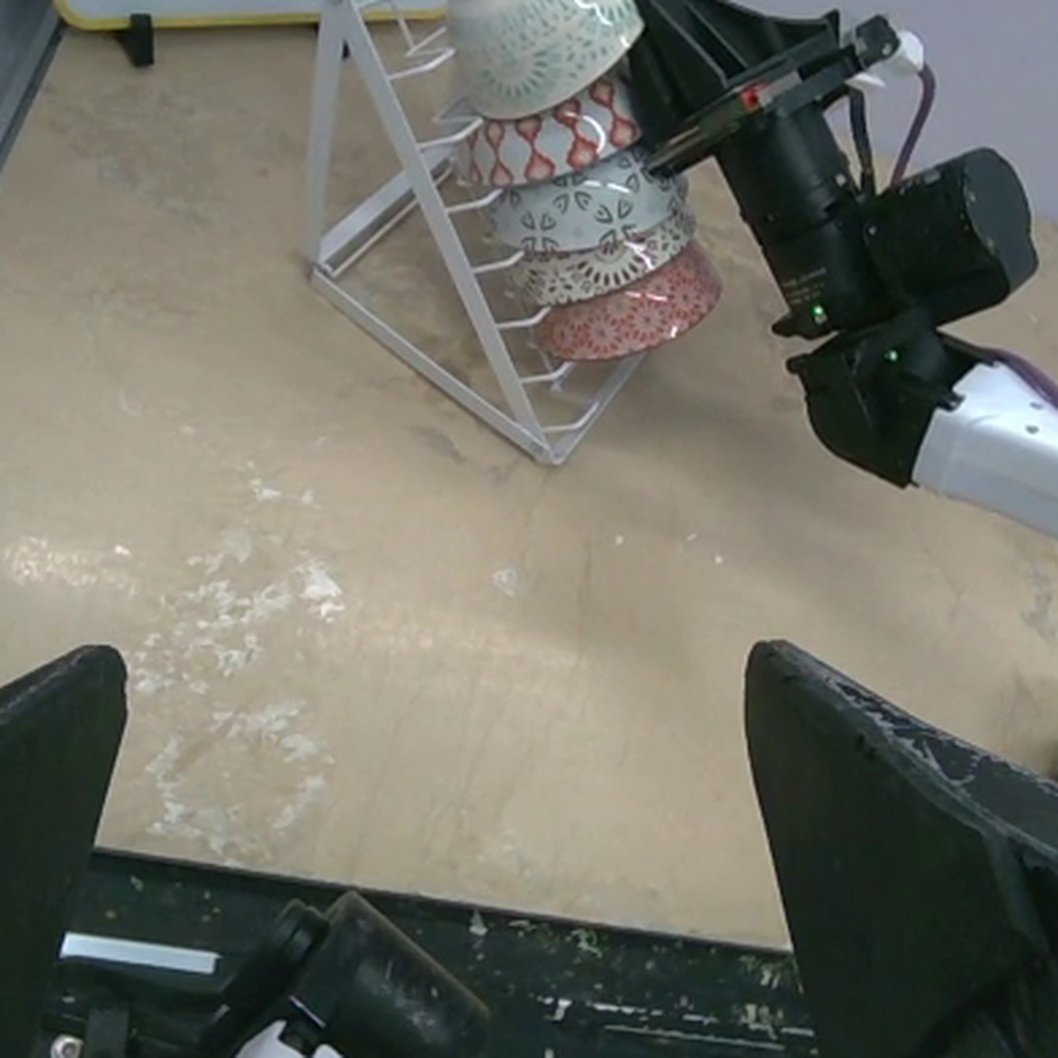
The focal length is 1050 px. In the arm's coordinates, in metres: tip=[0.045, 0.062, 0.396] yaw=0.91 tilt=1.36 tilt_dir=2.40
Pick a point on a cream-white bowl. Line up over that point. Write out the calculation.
Cream-white bowl: pixel (541, 6)
Going straight down, the gripper lands at: (166, 950)
Gap right in the image ≈ 0.091 m
Gap up in the image ≈ 0.381 m
Image right, in the arm's axes = (cos(yaw), sin(yaw)) = (cos(0.91), sin(0.91)) = (0.614, 0.790)
Image up, in the arm's axes = (-sin(yaw), cos(yaw)) = (-0.790, 0.614)
Move = gap right * image right + gap up * image up = 0.091 * (0.614, 0.790) + 0.381 * (-0.790, 0.614) = (-0.245, 0.306) m
Goal = tip + move = (0.045, 0.062) + (-0.245, 0.306) = (-0.200, 0.368) m
Length of the move = sqrt((-0.245)^2 + 0.306^2) = 0.392 m
Already lined up (within 0.02 m)? 0.392 >= 0.02, so no
